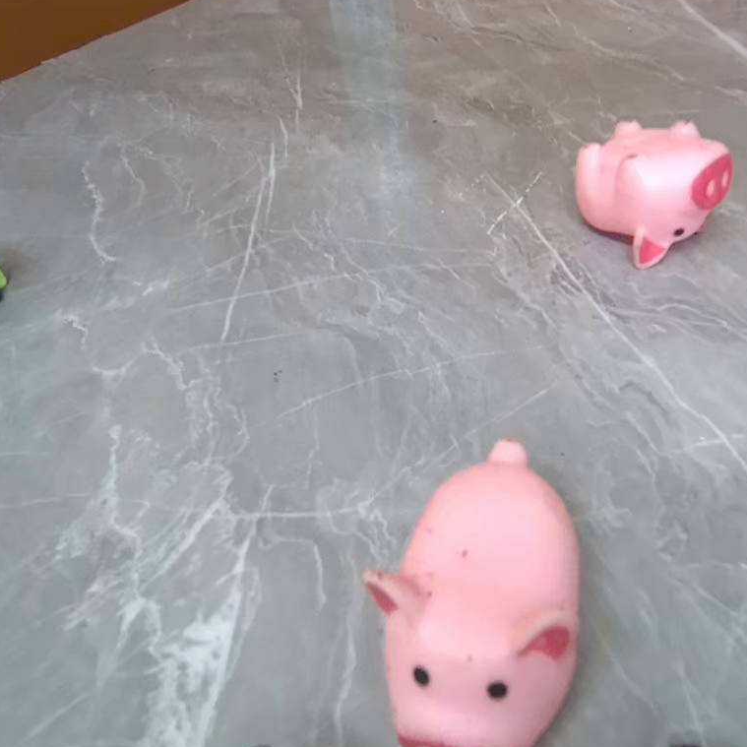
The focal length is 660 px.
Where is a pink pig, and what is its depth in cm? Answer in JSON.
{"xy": [477, 602], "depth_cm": 9.9}
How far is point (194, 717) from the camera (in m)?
0.117
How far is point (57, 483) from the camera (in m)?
0.158
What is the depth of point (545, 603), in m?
0.102
